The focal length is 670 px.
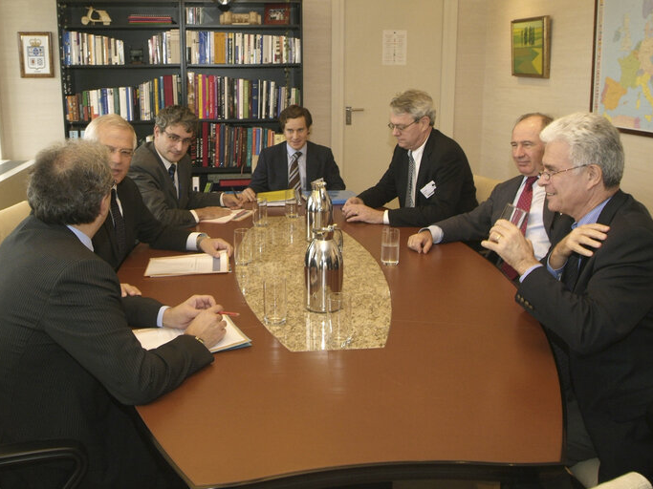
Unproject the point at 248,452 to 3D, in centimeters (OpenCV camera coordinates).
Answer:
(-16, 42, 136)

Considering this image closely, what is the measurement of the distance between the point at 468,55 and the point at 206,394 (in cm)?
554

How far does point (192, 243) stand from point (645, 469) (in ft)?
6.49

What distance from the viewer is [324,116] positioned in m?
6.32

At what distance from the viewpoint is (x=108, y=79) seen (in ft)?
19.5

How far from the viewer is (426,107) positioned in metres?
3.82

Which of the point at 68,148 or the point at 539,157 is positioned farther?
the point at 539,157

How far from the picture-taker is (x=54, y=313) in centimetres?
164

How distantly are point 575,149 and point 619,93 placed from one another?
2648 millimetres

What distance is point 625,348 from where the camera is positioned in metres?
1.93

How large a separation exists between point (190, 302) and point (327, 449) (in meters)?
0.86

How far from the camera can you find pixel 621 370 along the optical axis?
6.30ft

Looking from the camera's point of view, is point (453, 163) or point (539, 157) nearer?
point (539, 157)

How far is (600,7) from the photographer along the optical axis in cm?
453

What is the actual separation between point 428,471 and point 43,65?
5.55 m

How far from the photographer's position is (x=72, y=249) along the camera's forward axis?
5.65 ft

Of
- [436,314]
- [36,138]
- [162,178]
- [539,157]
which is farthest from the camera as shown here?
[36,138]

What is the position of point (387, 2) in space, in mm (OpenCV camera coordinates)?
(568, -2248, 6211)

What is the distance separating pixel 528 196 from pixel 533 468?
198 centimetres

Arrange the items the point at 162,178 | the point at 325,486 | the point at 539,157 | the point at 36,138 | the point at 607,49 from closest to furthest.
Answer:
the point at 325,486 → the point at 539,157 → the point at 162,178 → the point at 607,49 → the point at 36,138

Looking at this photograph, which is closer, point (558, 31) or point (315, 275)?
point (315, 275)

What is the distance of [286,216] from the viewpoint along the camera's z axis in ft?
12.2

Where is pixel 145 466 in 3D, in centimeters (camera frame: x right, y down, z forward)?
(-52, 64, 193)
